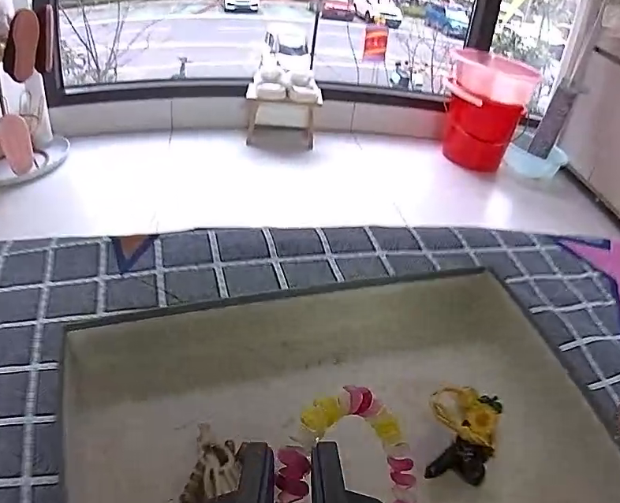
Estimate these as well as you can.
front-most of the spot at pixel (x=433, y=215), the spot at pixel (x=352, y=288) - the spot at pixel (x=352, y=288)
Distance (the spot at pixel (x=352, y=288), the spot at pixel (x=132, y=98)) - 175 centimeters
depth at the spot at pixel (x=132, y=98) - 177 centimeters
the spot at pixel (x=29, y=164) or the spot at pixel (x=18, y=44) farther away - the spot at pixel (x=29, y=164)
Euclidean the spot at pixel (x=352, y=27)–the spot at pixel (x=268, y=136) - 57 centimeters
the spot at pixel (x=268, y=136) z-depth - 187 centimeters
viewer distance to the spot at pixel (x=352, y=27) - 183 centimeters
